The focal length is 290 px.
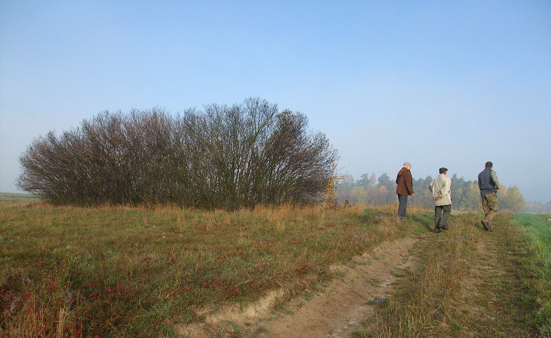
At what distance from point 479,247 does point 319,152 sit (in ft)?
35.2

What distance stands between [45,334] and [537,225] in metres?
13.9

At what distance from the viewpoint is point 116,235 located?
22.3 feet

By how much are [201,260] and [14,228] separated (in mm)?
5384

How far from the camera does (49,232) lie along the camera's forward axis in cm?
675

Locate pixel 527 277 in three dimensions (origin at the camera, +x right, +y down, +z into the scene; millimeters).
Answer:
(4077, 1755, 4633)

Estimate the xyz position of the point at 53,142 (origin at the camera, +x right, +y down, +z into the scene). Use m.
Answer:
(-14.40, -1.74, 18.56)

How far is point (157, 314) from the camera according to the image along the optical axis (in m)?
3.20

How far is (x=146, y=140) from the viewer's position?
683 inches

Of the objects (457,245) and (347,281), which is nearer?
(347,281)

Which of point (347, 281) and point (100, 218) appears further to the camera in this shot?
point (100, 218)

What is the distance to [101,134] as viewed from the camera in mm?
17234

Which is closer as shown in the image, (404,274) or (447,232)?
(404,274)

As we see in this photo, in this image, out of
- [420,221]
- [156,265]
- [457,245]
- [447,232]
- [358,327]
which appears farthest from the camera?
[420,221]

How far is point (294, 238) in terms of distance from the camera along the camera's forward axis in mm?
7074

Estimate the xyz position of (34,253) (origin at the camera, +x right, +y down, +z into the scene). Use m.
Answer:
(-3.76, 1.32, 4.47)

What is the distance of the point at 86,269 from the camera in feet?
13.2

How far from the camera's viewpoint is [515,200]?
7244 cm

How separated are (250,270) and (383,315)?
6.48ft

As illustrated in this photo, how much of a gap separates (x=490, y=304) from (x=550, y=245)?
4111 mm

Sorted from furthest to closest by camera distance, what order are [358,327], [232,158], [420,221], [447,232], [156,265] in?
[232,158], [420,221], [447,232], [156,265], [358,327]

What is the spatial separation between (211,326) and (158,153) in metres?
15.5

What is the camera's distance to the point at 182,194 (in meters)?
16.9
